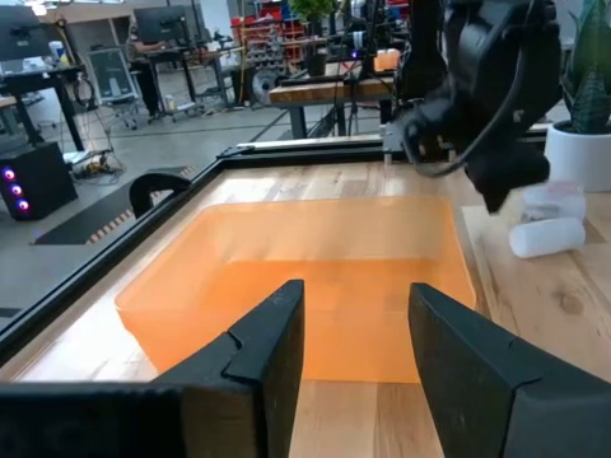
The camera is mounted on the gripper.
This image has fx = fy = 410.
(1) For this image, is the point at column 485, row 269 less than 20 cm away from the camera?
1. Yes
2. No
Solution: 2
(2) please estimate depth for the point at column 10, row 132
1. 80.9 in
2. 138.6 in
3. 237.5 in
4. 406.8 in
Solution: 2
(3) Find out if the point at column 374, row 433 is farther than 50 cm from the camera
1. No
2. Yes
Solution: 1
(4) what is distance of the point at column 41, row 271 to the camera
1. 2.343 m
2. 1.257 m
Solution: 1
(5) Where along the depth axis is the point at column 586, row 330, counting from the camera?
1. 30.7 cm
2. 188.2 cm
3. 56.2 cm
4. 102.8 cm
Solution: 1
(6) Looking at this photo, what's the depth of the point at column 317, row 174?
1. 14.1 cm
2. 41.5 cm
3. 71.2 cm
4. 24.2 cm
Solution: 3
